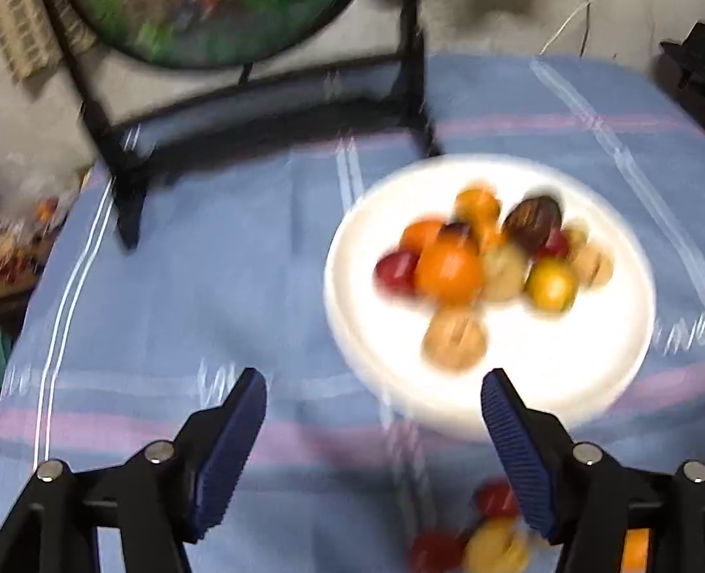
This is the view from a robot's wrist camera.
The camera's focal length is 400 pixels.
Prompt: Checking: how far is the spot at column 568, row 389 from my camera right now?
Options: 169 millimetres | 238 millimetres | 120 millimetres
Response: 238 millimetres

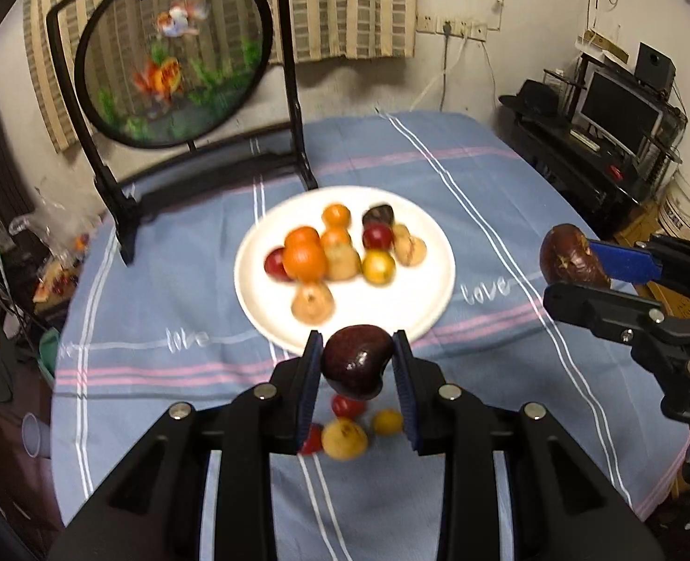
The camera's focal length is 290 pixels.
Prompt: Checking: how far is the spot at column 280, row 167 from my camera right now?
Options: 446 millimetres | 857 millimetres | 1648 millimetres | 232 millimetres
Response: 446 millimetres

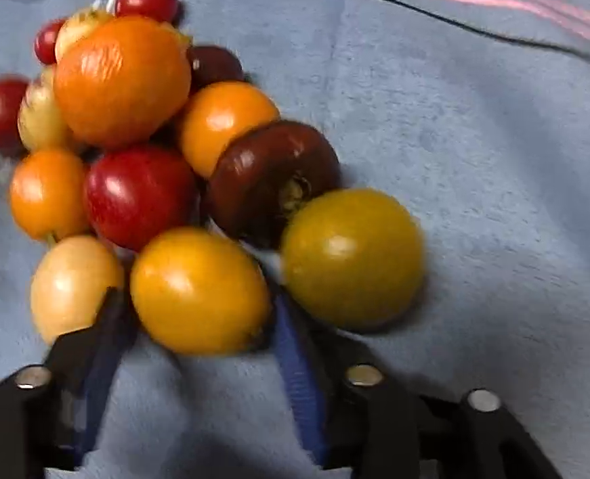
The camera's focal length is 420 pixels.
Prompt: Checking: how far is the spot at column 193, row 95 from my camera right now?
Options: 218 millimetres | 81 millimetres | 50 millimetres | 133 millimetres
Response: 133 millimetres

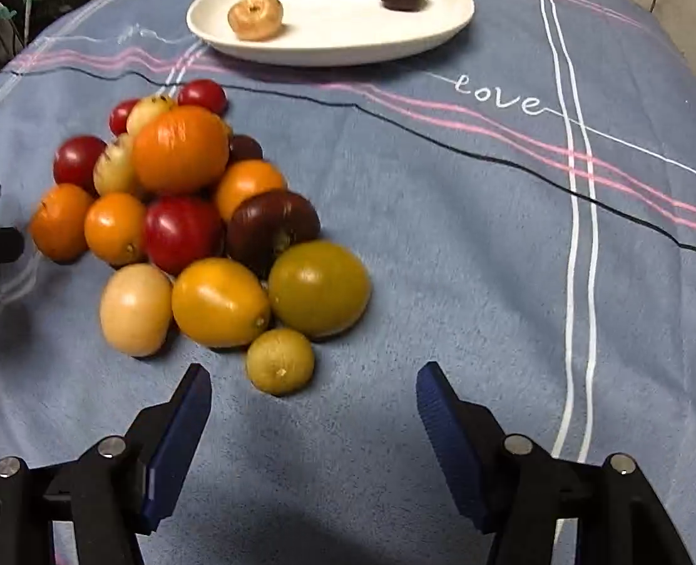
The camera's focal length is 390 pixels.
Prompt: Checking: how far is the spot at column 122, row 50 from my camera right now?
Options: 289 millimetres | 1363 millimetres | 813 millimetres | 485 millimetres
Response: 289 millimetres

